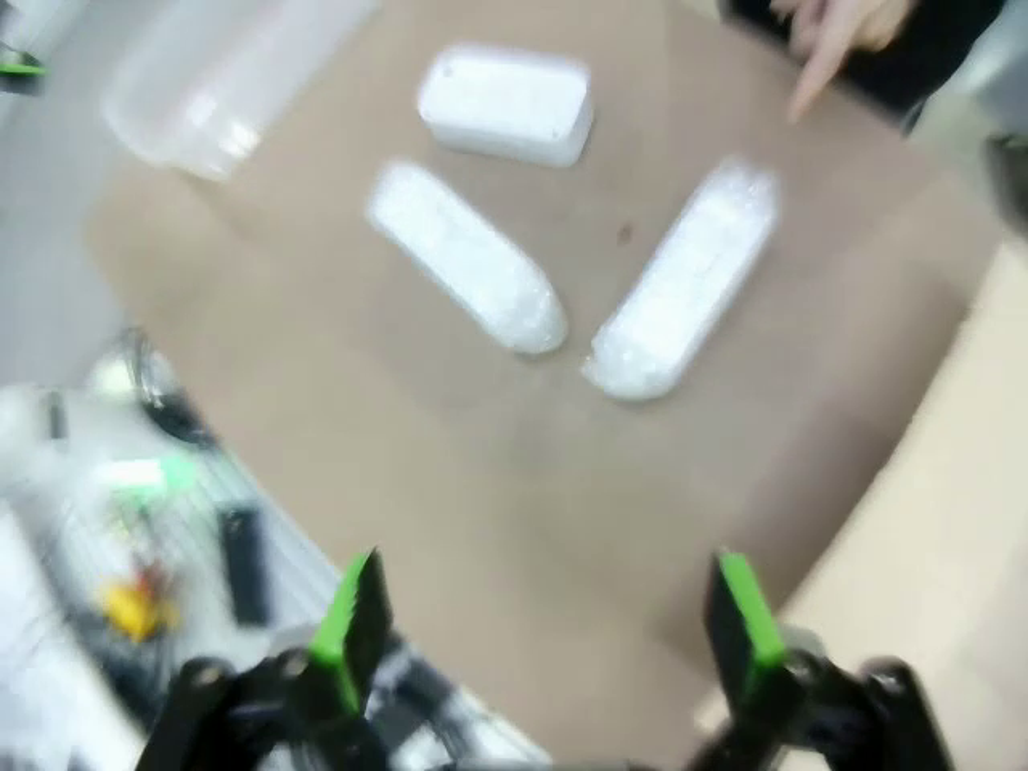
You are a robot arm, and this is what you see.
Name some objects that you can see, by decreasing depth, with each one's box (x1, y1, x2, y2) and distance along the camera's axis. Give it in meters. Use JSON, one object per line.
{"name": "yellow plastic object", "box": [103, 585, 177, 642], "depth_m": 0.599}
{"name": "clear plastic container", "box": [103, 0, 377, 180], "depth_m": 0.573}
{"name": "white plastic box", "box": [418, 43, 594, 167], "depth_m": 0.415}
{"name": "bubble-wrapped white package", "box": [366, 161, 567, 355], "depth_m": 0.369}
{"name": "bubble-wrapped white package", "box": [583, 159, 779, 400], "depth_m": 0.341}

